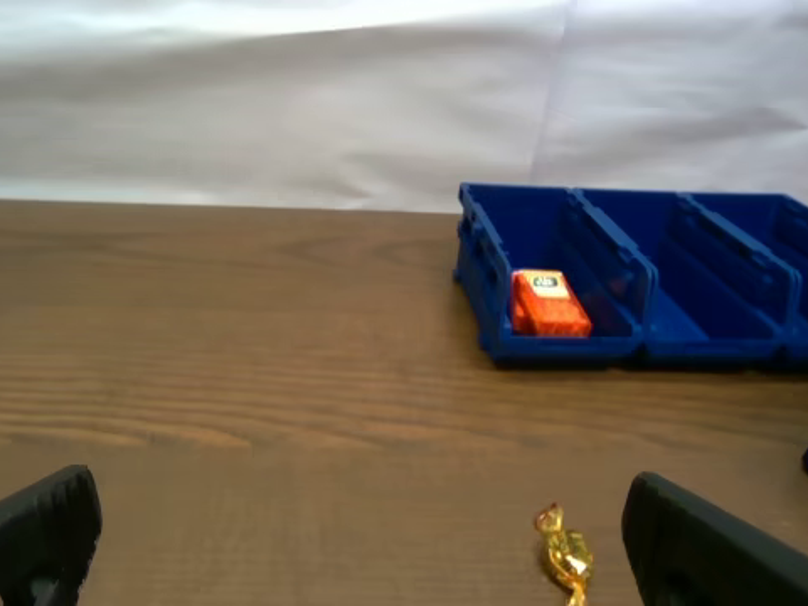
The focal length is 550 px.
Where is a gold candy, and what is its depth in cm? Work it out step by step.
Pixel: (563, 552)
Edges: (548, 564), (586, 546)
Size in pixels = sqrt((586 - 548)**2 + (564 - 546)**2) = 42 px
Actual size ~ 2.1 cm
Depth = focal length * actual size / size in pixels = 550 * 2.1 / 42 = 27.5 cm
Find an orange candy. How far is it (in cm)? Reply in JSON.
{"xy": [549, 303], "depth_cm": 37.9}
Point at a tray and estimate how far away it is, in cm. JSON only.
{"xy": [699, 276], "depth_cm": 43.9}
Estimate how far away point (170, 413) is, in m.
0.337
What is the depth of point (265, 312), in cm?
43.8
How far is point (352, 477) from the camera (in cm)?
30.2
